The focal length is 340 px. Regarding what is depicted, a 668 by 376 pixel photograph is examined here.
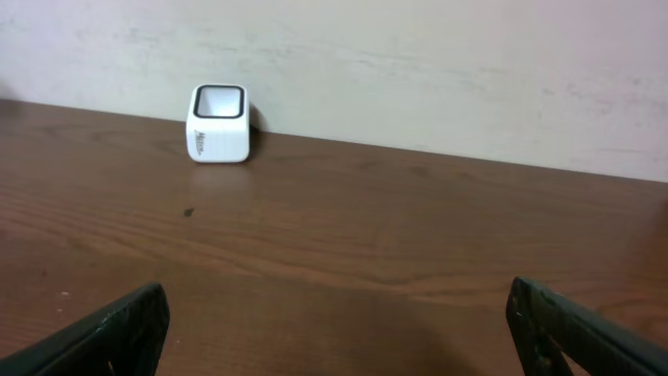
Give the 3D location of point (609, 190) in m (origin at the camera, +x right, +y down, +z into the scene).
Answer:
(0.446, 0.006, 0.538)

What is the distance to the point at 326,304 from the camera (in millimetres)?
303

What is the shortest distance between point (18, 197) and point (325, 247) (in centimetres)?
36.5

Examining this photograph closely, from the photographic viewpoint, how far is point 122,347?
0.254ft

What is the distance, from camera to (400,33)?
49.8 centimetres

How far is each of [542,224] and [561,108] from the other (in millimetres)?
204

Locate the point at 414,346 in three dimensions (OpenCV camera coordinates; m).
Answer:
(0.068, 0.130, 0.274)

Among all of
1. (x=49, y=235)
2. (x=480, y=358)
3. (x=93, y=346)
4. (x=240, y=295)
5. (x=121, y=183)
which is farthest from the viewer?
(x=121, y=183)

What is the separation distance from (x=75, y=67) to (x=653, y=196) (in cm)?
100.1

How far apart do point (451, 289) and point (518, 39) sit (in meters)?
0.376

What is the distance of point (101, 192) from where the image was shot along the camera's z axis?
41.6 cm

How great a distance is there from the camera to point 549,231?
1.404ft

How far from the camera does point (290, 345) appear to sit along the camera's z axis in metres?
0.265

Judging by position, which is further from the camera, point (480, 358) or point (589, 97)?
point (589, 97)

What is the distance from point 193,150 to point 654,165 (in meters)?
0.725

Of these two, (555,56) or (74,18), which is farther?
(74,18)

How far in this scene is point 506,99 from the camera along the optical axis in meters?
0.524

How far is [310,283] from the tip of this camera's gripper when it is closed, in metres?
0.236

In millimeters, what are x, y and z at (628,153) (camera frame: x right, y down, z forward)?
(480, -54, 540)

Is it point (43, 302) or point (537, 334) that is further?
point (43, 302)

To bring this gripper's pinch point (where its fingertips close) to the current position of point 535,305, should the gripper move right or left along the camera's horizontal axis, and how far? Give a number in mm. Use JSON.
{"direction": "right", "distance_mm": 50}

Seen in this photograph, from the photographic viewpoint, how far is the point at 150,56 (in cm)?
57.2

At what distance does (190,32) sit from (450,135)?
1.500ft

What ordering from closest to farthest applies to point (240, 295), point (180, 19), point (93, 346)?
point (93, 346) < point (240, 295) < point (180, 19)

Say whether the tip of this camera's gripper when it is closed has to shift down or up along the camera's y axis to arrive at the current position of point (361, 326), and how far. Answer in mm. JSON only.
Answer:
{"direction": "down", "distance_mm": 84}

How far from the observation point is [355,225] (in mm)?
407

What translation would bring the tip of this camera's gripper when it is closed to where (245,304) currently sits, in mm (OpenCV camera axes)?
(-74, 68, 200)
